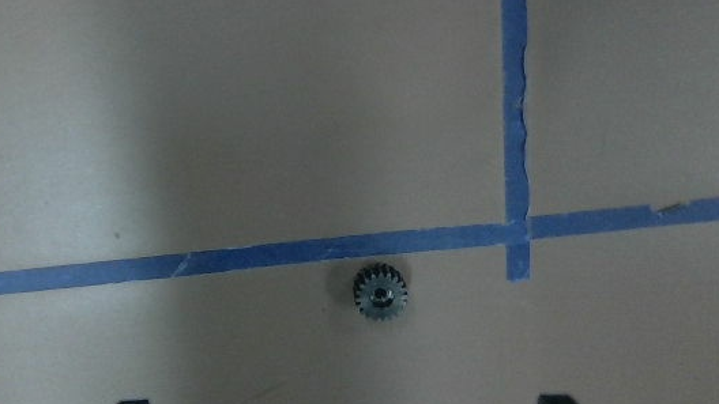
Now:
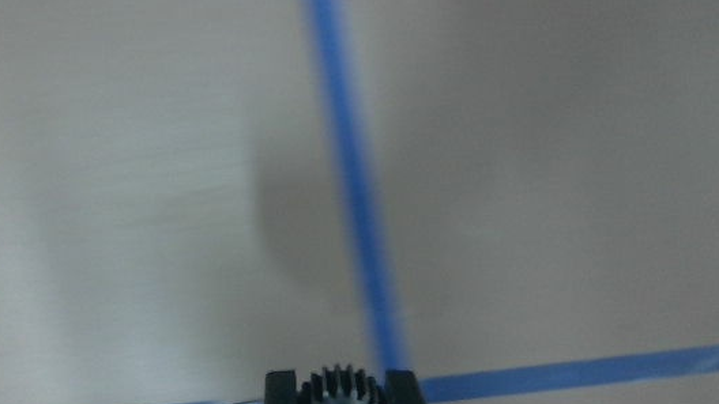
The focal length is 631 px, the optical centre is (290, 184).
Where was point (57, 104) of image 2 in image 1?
out of view
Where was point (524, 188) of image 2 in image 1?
[26, 119]
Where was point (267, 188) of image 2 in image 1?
out of view
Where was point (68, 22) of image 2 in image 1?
out of view
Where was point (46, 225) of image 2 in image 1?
out of view
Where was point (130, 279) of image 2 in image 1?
out of view
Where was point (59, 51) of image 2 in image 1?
out of view
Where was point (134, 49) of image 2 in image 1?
out of view
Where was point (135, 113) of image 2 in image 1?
out of view
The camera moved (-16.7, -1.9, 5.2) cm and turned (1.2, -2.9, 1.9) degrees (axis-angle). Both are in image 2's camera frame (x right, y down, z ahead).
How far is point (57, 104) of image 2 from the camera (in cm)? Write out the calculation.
In image 1: out of view, so can't triangulate
Depth by eye: about 20.2 cm
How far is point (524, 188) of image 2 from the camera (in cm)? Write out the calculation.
In image 1: (26, 119)
Lens distortion: small
Without the rotation = (26, 119) rotated by (-1.2, 2.9, -1.9) degrees = (61, 142)
Disparity in x = 61 - 524 = -463 px
Pixels from centre = 61 - 290 = -229 px
Depth = (focal length * move right - pixels from centre * move ahead) / disparity = (631 * (-16.7) - (-229) * 5.2) / (-463) = (-10537.7 - (-1190.8)) / (-463) = -9346.9 / (-463) = 20.2 cm
